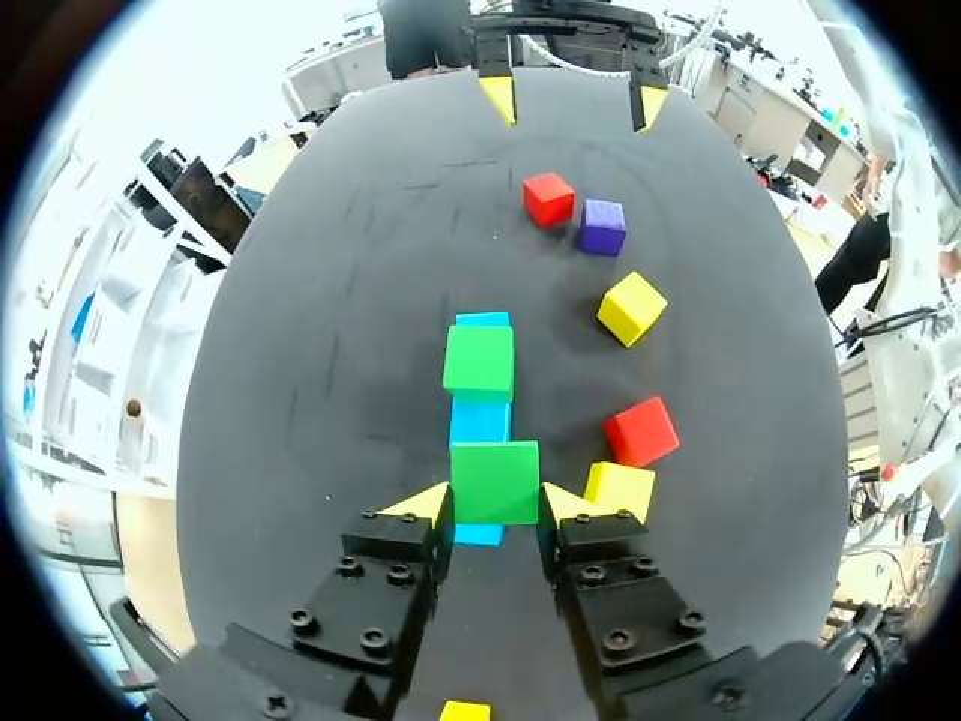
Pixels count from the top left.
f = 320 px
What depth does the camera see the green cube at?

About 4.3 in

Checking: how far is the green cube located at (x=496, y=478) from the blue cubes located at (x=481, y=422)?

About 2.1 in

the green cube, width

About 1.3 in

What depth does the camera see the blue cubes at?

About 6.3 in

